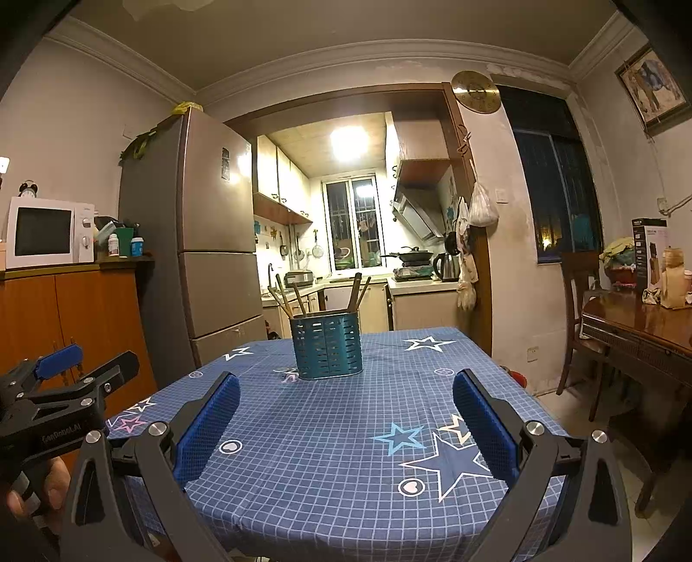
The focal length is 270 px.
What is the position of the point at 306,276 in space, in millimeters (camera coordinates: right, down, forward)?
(-483, -232, 3326)

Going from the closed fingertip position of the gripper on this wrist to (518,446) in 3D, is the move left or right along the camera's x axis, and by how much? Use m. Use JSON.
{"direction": "right", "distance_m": 0.051}

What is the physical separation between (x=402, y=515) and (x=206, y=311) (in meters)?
1.040

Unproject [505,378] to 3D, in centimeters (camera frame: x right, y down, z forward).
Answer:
(29.7, 15.6, 41.2)

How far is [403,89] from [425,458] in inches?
72.30

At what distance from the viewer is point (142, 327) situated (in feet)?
3.294

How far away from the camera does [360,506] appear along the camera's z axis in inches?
7.90

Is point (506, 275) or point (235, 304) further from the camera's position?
point (506, 275)

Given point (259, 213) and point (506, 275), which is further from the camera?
point (259, 213)

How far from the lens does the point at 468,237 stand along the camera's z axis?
4.721 feet

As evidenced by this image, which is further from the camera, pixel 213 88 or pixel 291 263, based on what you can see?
pixel 291 263

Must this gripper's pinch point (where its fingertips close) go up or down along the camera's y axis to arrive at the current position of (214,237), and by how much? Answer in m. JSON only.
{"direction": "up", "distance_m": 0.288}

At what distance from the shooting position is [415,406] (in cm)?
39.3

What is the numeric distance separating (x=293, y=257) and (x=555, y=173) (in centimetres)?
322.9

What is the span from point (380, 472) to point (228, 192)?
1.317m

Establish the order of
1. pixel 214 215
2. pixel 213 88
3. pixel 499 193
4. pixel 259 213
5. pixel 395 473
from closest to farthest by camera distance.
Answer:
1. pixel 395 473
2. pixel 214 215
3. pixel 499 193
4. pixel 213 88
5. pixel 259 213

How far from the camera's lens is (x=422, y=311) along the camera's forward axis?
1712 millimetres

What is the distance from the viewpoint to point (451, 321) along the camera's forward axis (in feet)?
5.563

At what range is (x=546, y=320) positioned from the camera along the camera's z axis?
1.333m

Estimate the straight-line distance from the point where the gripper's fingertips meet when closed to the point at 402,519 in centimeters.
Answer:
18.3

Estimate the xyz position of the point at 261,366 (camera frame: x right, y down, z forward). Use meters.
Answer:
(-0.224, 0.193, 0.675)

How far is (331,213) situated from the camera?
3.708 m

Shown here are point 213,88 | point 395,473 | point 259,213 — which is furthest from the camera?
point 259,213

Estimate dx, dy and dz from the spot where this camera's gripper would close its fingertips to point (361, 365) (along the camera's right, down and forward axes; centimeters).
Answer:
(3.5, 12.4, 45.7)

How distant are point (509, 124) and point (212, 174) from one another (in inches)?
70.31

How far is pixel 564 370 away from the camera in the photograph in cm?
131.2

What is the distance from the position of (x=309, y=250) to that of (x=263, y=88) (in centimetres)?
239.6
